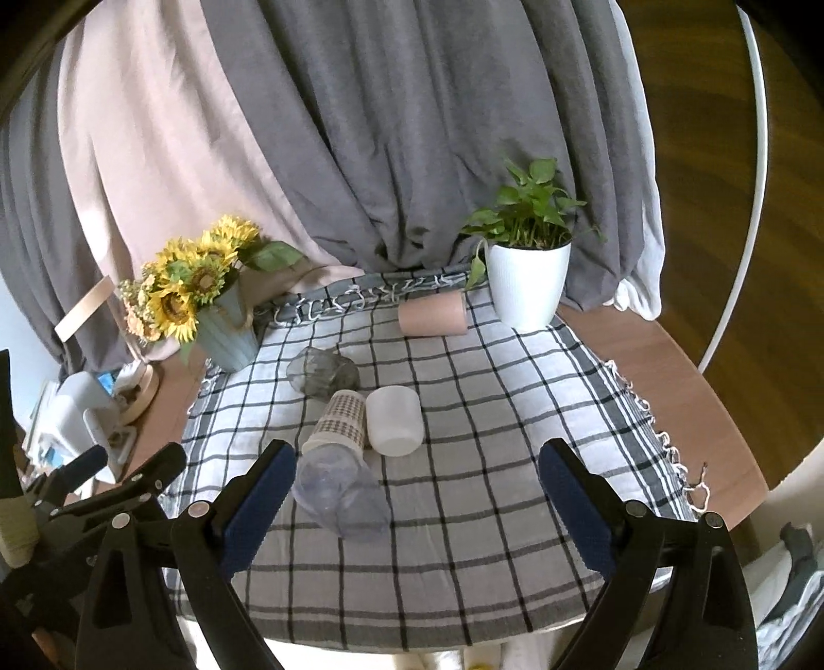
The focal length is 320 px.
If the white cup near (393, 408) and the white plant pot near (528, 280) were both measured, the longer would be the white plant pot.
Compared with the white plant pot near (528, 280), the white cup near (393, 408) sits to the left in the photo.
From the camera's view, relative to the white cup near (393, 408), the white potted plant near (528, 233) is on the right.
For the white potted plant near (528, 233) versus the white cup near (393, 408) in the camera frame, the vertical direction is up.
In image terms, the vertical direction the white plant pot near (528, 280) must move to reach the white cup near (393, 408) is down.
